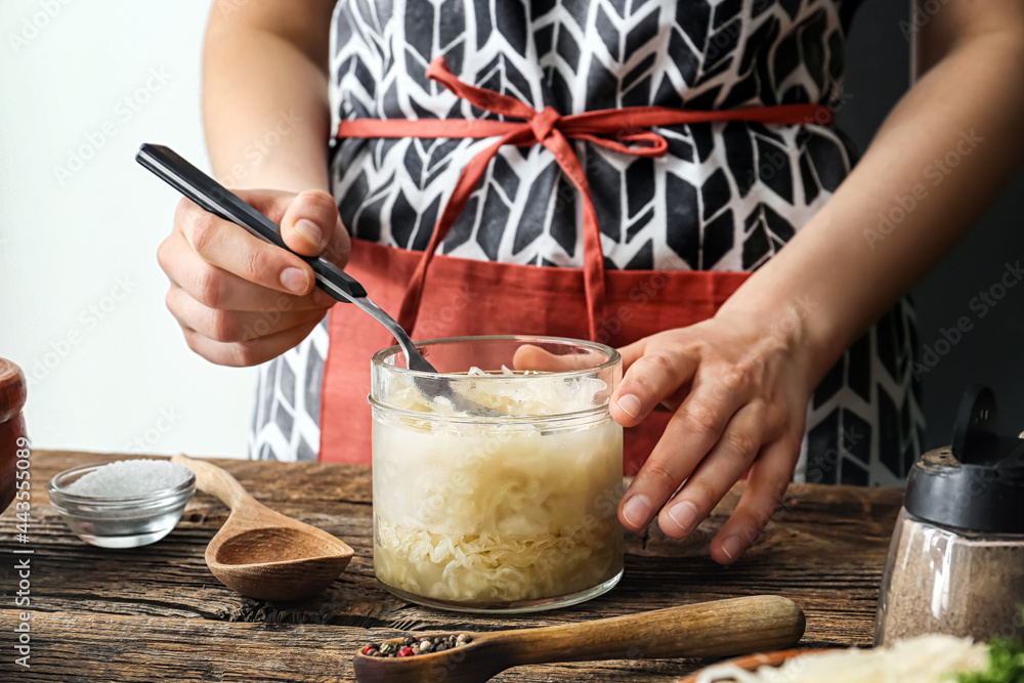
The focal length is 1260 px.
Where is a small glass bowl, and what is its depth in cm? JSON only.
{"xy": [119, 512], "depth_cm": 53.2}
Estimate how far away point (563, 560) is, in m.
0.48
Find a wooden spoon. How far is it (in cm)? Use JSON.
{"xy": [265, 544], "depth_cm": 52.6}
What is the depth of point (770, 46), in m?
0.67
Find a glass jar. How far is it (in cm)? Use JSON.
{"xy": [497, 473], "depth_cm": 46.9}
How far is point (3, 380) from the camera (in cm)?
50.5
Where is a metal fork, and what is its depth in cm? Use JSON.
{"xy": [320, 263], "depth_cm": 53.8}
